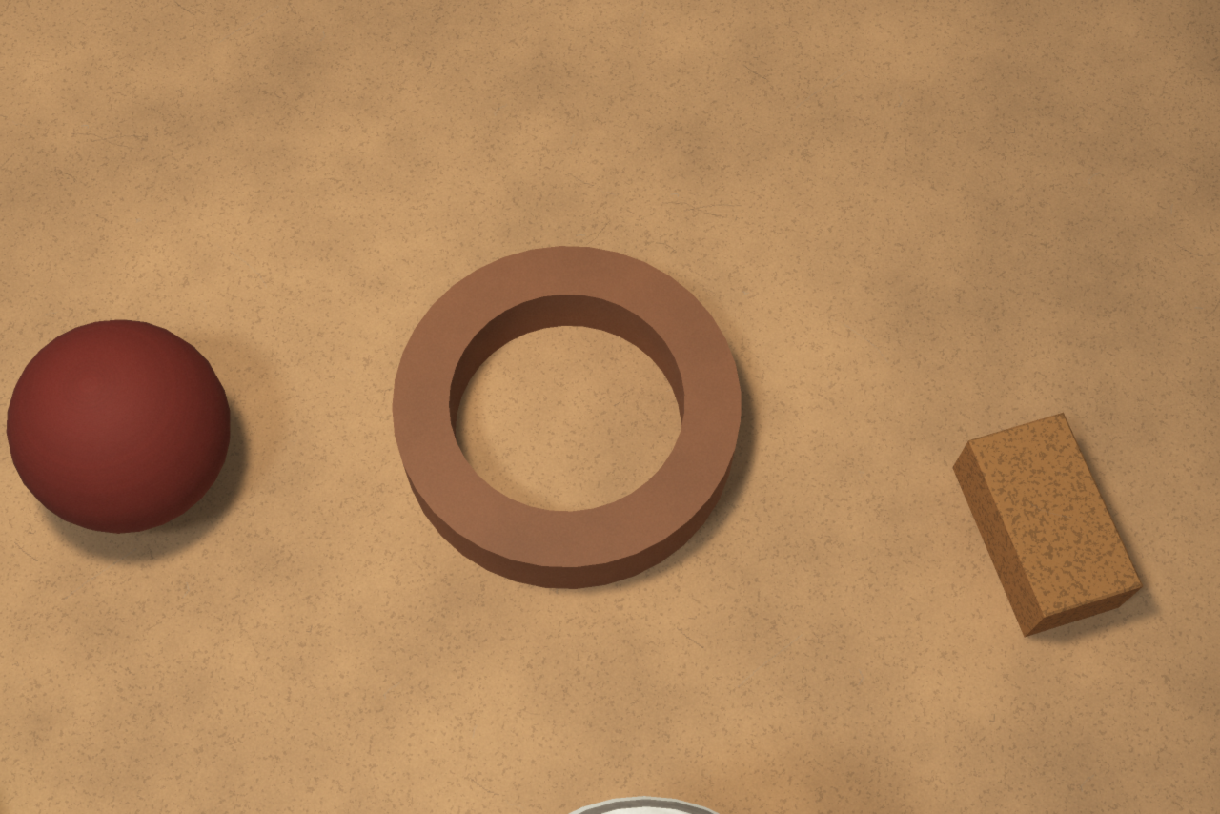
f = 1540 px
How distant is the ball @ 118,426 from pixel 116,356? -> ~0.022 m
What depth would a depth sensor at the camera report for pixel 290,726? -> ~0.480 m
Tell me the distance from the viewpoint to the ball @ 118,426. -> ~0.450 m
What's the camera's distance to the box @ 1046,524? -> ~0.479 m
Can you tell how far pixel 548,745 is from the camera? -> ~0.478 m
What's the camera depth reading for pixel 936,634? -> ~0.492 m
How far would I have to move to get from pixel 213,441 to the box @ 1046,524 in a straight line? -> ~0.258 m
